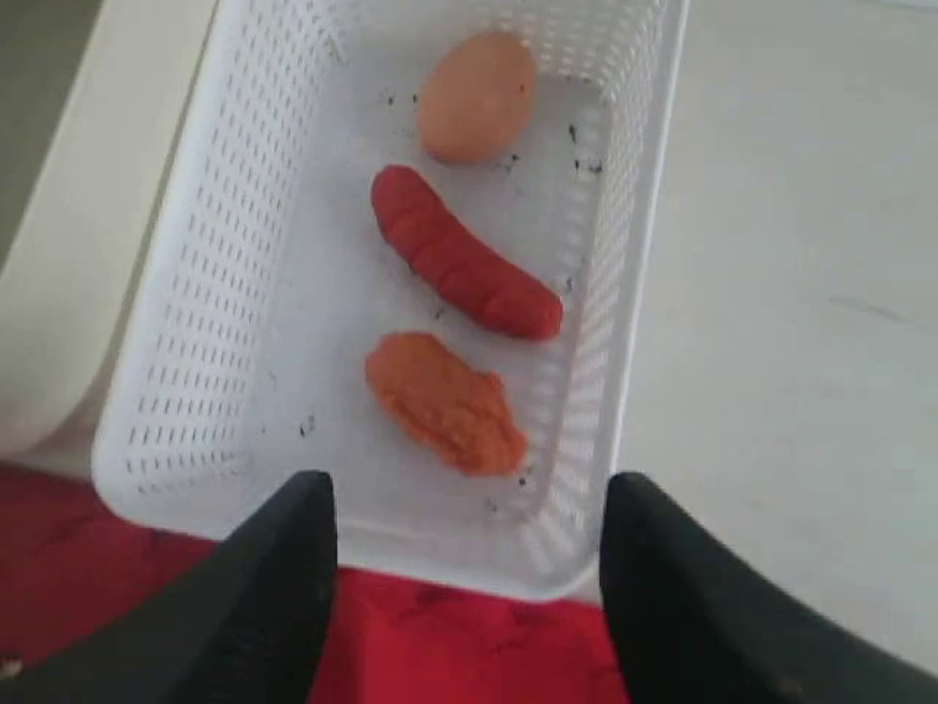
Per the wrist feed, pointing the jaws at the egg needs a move up.
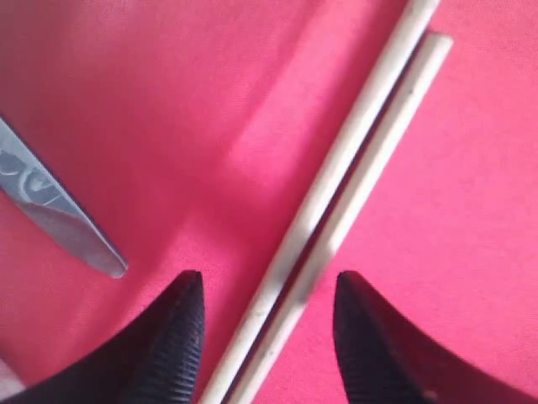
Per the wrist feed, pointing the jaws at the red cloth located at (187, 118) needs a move up.
